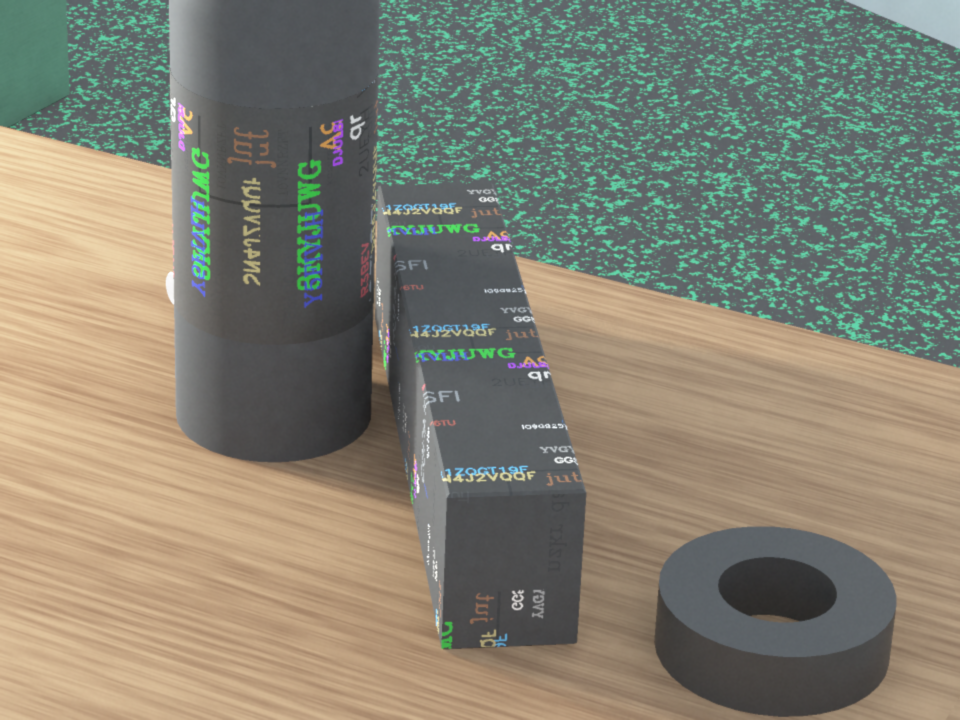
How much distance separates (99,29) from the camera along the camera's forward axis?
446.9cm

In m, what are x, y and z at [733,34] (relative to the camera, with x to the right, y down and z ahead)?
(0.396, -0.509, 4.543)

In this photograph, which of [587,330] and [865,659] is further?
[587,330]

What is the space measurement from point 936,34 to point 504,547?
153.18 inches

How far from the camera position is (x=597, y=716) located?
0.759 metres

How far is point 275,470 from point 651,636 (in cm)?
13.5

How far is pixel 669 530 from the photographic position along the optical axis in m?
0.841

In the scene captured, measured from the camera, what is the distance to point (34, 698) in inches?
29.82

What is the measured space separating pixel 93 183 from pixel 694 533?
298mm

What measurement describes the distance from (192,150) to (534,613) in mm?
167

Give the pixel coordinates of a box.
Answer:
[477,421]

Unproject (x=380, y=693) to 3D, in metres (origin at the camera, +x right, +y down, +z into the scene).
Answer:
(-0.026, 0.088, 0.765)

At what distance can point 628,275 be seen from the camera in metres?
3.801

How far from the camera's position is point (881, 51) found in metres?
4.504

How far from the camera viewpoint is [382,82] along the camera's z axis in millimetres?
4329

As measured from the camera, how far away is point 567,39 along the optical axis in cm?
450.1

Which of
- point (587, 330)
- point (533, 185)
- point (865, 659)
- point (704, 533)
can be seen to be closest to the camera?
point (865, 659)

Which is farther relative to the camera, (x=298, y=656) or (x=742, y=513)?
(x=742, y=513)
